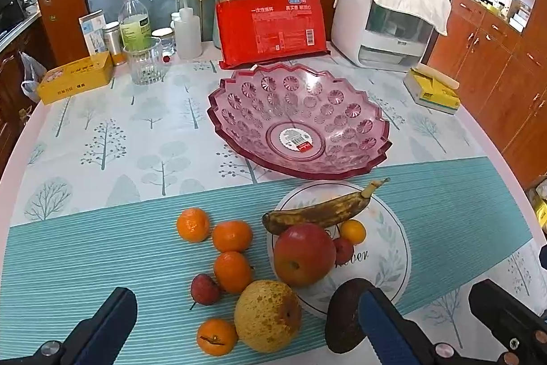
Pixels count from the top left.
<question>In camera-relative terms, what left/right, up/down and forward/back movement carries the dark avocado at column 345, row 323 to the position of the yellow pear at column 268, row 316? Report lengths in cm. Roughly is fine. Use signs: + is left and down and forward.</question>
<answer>+8, -2, -1</answer>
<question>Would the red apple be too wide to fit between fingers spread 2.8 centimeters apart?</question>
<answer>Yes.</answer>
